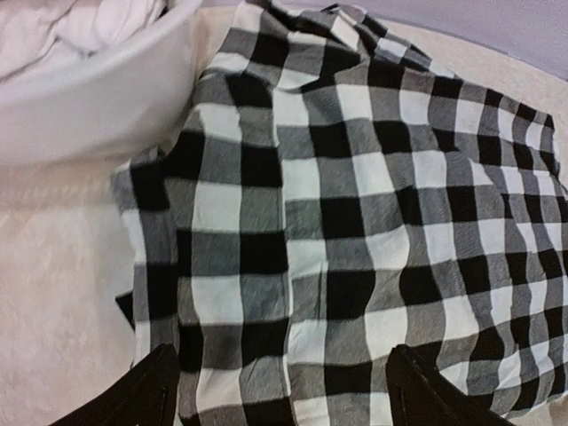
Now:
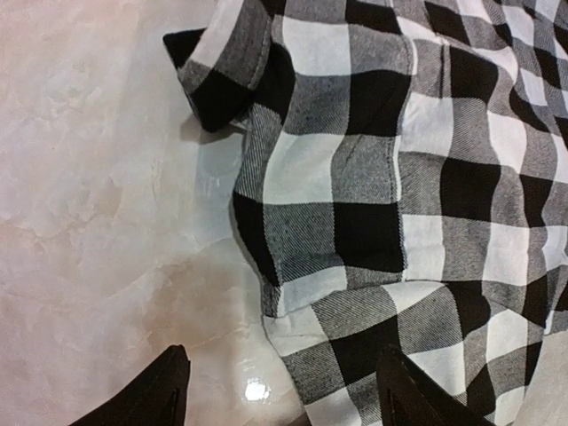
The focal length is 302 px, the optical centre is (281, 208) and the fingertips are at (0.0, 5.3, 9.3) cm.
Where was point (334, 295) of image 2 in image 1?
out of view
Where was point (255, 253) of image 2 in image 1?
out of view
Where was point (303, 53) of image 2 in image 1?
[209, 306]
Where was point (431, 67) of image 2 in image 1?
[308, 300]
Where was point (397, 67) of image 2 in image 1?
[274, 316]
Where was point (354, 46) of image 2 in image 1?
[244, 298]
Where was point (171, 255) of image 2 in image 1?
out of view
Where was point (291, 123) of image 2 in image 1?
[206, 362]
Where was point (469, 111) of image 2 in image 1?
[343, 326]
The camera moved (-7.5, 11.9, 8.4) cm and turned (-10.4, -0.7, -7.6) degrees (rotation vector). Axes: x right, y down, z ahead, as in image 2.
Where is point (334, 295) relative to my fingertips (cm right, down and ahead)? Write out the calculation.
In image 1: out of view, so can't triangulate
Depth ~ 14.5 cm
Right of the camera = (x - centre x) * depth / focal length = (334 - 281) * 14.5 / 302 = 2.5 cm
Down from the camera = (y - centre y) * depth / focal length = (295 - 208) * 14.5 / 302 = 4.2 cm
From the fingertips = (right, down, depth) - fingertips = (2.5, 4.2, 14.5) - (0.0, 5.3, 9.3) = (2.5, -1.1, 5.2) cm
Between the fingers? no
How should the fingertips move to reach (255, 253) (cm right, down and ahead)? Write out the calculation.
In image 1: out of view, so can't triangulate
Depth ~ 13.7 cm
Right of the camera = (x - centre x) * depth / focal length = (255 - 281) * 13.7 / 302 = -1.2 cm
Down from the camera = (y - centre y) * depth / focal length = (253 - 208) * 13.7 / 302 = 2.0 cm
From the fingertips = (right, down, depth) - fingertips = (-1.2, 2.0, 13.7) - (0.0, 5.3, 9.3) = (-1.2, -3.3, 4.4) cm
Between the fingers? no
